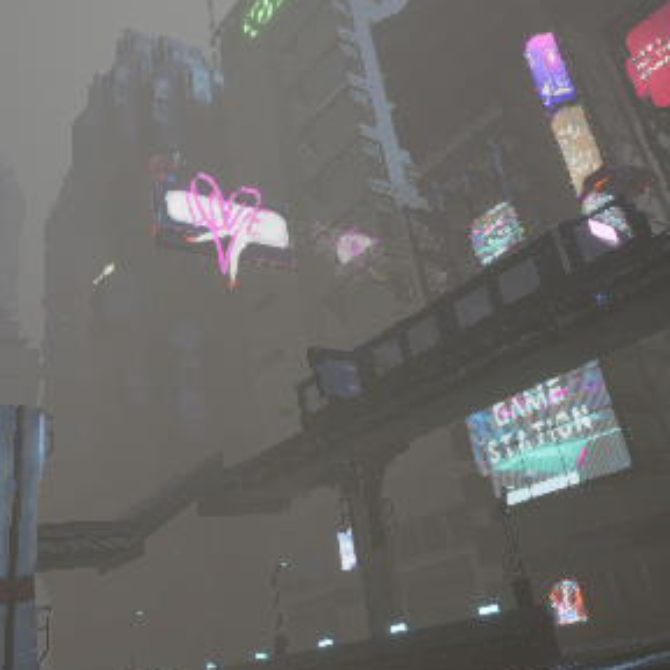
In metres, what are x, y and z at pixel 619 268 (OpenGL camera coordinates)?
(10.69, 2.63, -27.47)

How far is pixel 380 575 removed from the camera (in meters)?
41.7

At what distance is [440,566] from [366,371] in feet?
68.2

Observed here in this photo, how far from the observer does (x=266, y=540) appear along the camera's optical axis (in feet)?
251

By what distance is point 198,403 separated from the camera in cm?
8037

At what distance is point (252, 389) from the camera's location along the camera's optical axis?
8155 centimetres

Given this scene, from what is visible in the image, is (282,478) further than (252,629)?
No

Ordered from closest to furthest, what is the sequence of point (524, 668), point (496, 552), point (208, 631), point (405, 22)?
1. point (524, 668)
2. point (496, 552)
3. point (405, 22)
4. point (208, 631)

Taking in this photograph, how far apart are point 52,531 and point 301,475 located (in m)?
13.9

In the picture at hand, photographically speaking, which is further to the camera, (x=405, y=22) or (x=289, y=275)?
(x=289, y=275)

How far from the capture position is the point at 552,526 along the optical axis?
1609 inches

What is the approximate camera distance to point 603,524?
39.6 meters

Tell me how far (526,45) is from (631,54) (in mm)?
8747

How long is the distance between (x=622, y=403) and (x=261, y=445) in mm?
45030

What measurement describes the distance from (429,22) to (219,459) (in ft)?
112

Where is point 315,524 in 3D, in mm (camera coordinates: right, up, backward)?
(-1524, -15133, -64462)

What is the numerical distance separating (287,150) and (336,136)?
7463mm

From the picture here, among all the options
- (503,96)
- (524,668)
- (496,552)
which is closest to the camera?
(524,668)

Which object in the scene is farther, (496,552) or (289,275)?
(289,275)

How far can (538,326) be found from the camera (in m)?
30.4

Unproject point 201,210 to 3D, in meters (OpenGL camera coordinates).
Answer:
(-11.94, 11.57, -66.25)

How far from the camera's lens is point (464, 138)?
5028cm

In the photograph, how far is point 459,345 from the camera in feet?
110
